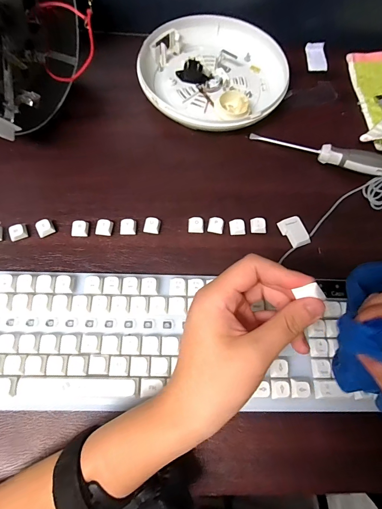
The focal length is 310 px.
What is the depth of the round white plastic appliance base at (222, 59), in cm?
44.0
